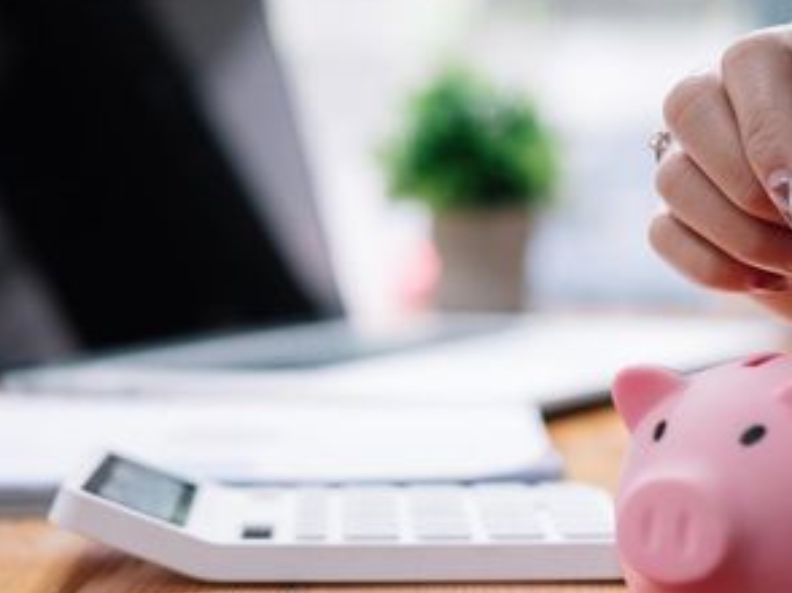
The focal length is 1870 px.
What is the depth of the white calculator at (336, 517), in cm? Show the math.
Endpoints: (50, 510), (615, 546)
Actual size ≈ 18.5 cm
Size in pixels = √((615 − 50)² + (546 − 510)²) = 566 px
Distance = focal length × actual size / size in pixels = 1870 × 18.5 / 566 = 61.1 cm
